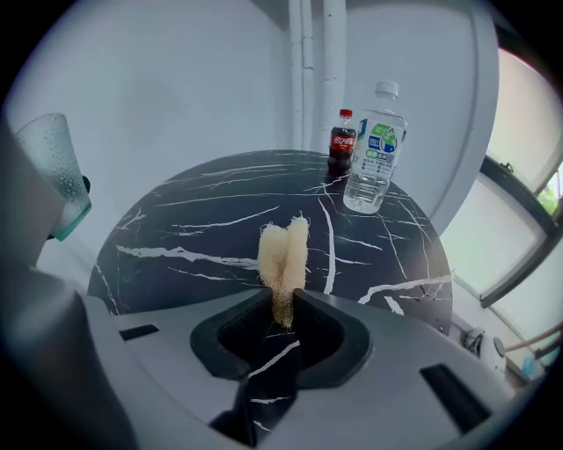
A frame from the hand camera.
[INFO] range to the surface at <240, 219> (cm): 20.7
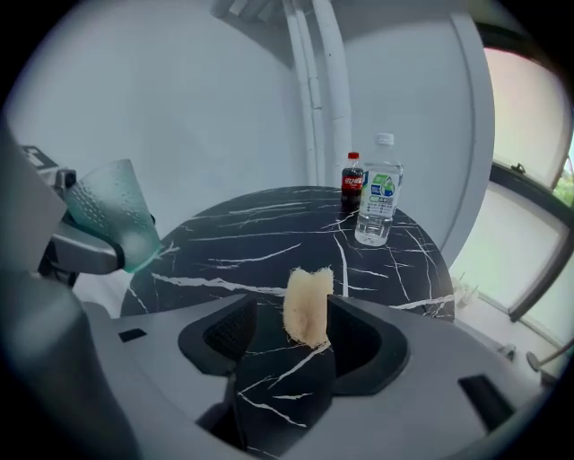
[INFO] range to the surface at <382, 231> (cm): 21.8
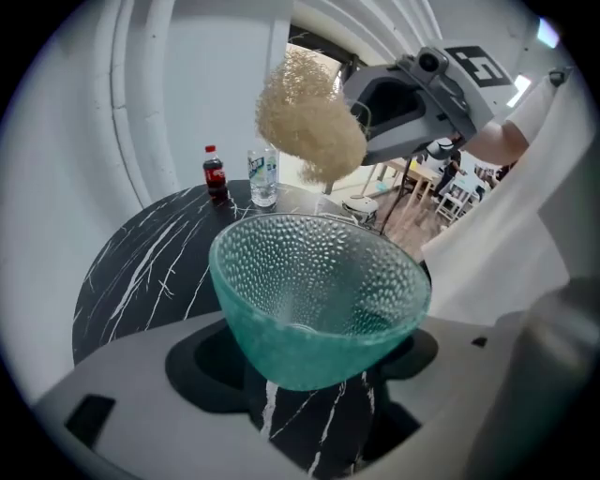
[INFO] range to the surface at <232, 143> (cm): 64.3
